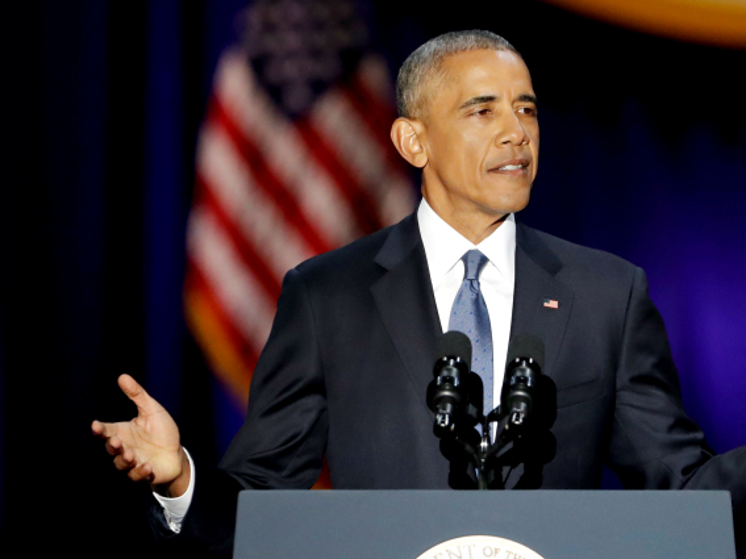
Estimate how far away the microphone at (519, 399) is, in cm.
1022.6
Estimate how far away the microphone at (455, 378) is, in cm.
1022.3
